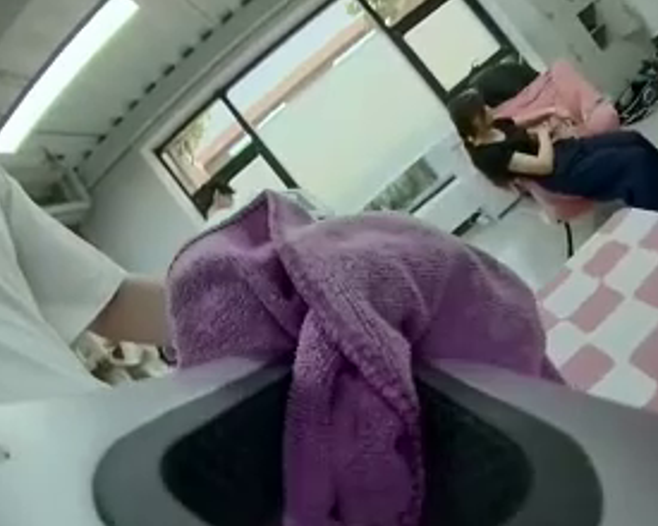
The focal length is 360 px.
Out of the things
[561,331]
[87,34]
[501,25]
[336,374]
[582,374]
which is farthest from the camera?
[501,25]

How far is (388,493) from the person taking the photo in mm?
94

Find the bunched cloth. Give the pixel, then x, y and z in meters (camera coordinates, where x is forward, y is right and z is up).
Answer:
(345,350), at (0.093, 0.004, -0.022)

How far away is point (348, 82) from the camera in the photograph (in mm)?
3423

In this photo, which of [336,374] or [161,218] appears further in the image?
[161,218]

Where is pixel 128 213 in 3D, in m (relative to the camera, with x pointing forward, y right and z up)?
(3.806, -2.257, 0.471)

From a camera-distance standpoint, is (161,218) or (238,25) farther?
(161,218)

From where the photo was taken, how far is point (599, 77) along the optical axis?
2.437 m

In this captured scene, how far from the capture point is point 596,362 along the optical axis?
432 millimetres

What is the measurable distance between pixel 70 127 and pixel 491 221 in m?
3.983

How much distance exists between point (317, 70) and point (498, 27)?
6.584 feet

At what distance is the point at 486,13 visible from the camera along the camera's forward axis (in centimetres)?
296.2

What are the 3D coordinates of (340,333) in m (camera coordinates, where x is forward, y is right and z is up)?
(0.093, 0.003, -0.018)

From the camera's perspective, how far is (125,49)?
2366mm

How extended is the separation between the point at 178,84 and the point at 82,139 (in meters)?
1.135

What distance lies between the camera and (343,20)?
320.3 centimetres

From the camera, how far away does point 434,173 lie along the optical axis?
3.547 metres

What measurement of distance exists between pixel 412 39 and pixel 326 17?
3.117 ft
